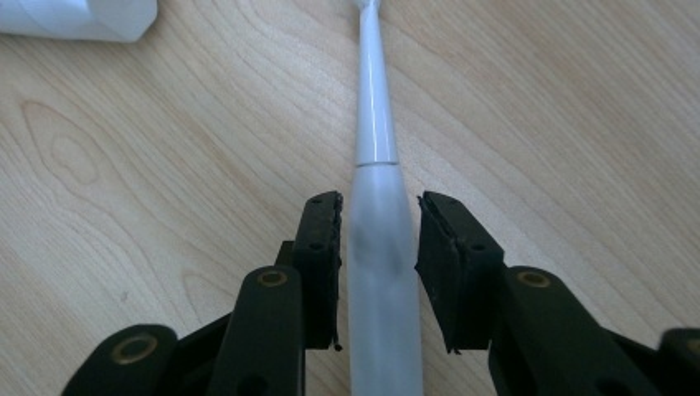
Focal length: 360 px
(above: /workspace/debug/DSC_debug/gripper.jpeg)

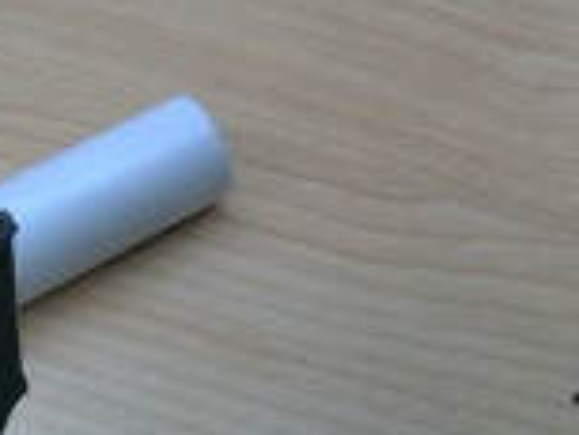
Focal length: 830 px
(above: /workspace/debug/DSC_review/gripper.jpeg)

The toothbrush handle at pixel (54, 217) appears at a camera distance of 7 in.
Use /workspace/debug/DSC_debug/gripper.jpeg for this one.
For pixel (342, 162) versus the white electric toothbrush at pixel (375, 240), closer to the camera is the white electric toothbrush at pixel (375, 240).
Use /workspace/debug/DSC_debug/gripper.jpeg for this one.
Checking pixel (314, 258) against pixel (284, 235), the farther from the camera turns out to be pixel (284, 235).
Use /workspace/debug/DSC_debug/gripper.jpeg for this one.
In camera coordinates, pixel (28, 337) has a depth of 6 in.
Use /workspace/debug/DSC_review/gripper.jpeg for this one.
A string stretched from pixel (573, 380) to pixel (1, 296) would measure 5 in.
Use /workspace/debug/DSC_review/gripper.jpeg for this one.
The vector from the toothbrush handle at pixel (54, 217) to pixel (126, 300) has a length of 1 in.
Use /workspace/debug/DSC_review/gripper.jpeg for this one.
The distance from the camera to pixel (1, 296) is 3 in.
